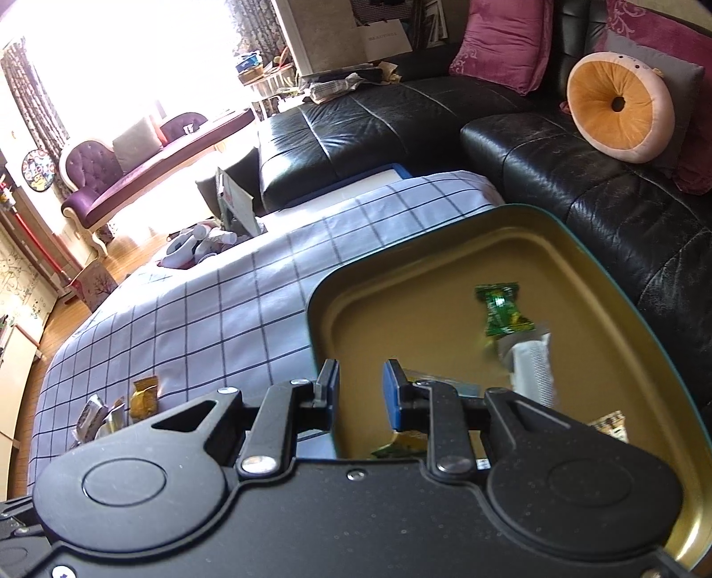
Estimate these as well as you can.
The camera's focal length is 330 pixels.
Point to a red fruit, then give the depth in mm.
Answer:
Not found
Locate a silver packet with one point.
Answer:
(532, 369)
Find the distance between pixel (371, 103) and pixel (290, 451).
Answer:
Roughly 1459 millimeters
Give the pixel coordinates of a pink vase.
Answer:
Not visible
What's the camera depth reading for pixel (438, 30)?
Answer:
Roughly 1555 millimeters
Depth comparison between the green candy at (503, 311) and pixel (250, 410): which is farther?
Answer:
The green candy at (503, 311)
